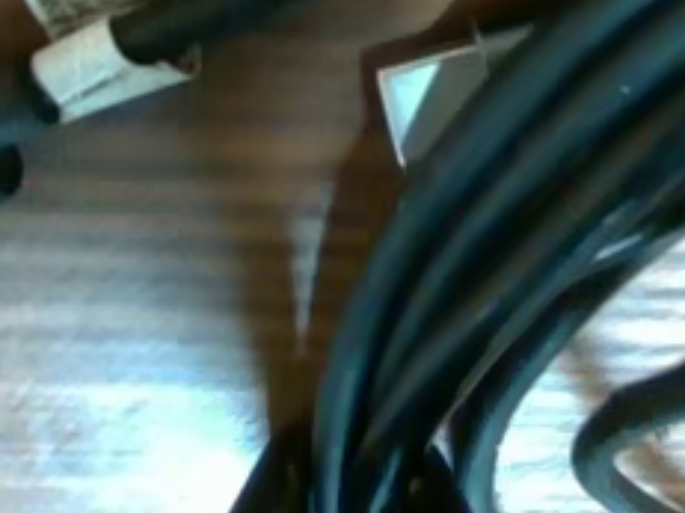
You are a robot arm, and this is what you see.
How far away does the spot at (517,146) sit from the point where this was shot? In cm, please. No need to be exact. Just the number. 7
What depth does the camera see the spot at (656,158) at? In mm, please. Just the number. 65
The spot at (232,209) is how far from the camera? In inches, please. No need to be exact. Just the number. 3
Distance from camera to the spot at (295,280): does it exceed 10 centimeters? no
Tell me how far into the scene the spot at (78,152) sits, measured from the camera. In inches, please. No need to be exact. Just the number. 3
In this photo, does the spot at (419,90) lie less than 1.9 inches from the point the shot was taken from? no
